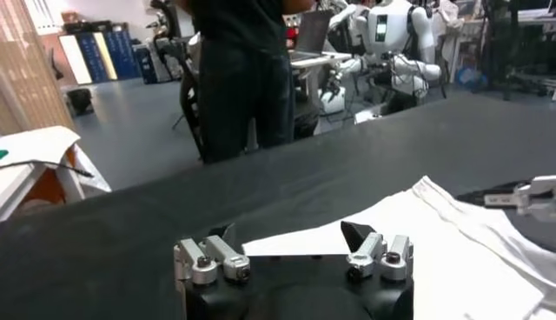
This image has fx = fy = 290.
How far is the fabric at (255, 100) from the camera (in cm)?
115.1
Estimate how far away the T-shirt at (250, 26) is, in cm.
104.0
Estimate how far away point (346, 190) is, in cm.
46.2
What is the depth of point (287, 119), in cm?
120.5
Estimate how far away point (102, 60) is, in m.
5.880
